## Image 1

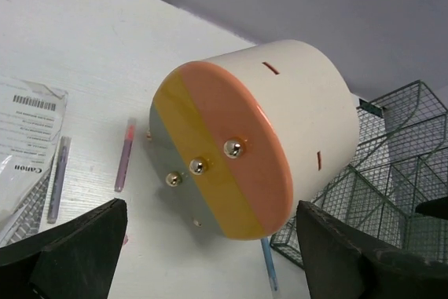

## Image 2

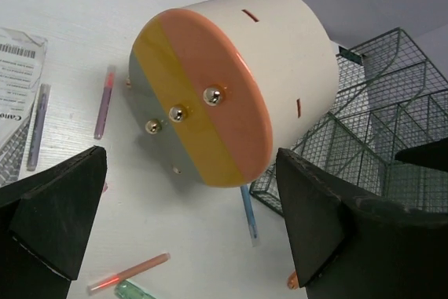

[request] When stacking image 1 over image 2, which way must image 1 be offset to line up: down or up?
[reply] Up.
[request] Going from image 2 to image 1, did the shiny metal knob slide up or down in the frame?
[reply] Down.
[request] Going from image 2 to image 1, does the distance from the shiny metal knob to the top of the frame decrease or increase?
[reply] Increase.
